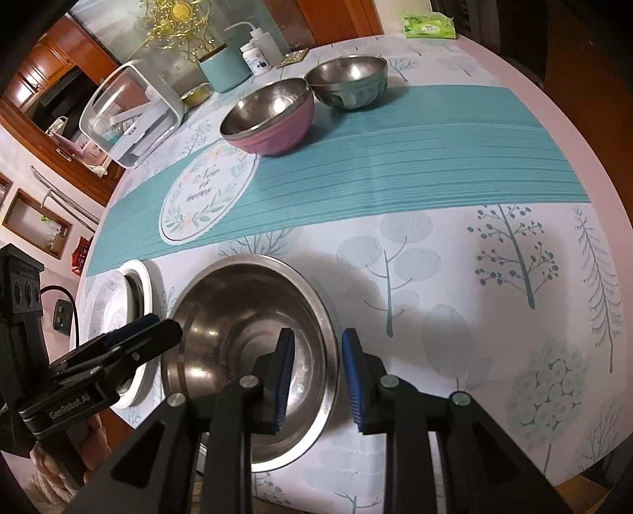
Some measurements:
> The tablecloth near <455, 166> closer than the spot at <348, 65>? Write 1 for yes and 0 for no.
1
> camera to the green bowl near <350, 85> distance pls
212 millimeters.
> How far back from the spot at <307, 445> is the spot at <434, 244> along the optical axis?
70 millimeters.
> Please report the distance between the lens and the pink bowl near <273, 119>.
206 millimeters.
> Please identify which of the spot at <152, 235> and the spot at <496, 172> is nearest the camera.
The spot at <496, 172>.
